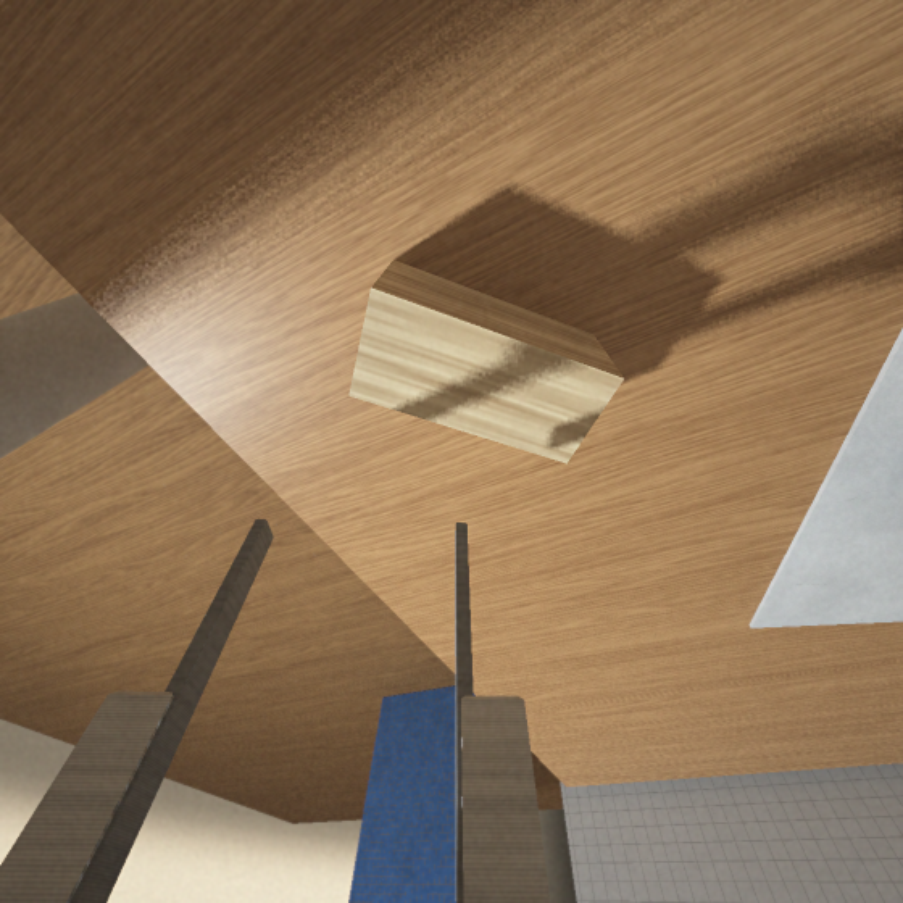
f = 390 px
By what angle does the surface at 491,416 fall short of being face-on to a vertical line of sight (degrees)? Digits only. 0
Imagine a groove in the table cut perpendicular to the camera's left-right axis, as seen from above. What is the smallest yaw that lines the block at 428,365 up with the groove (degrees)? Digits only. 75
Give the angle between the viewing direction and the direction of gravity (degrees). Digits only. 37
